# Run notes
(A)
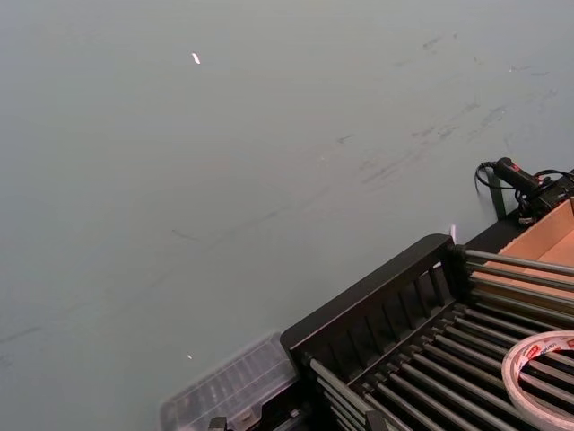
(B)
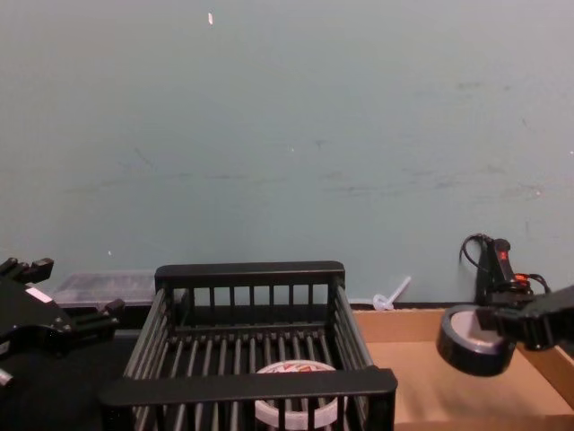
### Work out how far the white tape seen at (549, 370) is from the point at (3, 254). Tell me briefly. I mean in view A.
Looks like 0.462 m.

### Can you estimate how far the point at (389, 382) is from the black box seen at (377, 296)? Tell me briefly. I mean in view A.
About 0.082 m apart.

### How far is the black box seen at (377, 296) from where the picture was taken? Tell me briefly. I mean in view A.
Approximately 0.371 m.

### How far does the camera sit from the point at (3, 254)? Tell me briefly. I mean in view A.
Somewhere near 0.320 m.

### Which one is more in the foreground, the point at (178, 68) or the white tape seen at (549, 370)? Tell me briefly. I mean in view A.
It's the white tape seen at (549, 370).

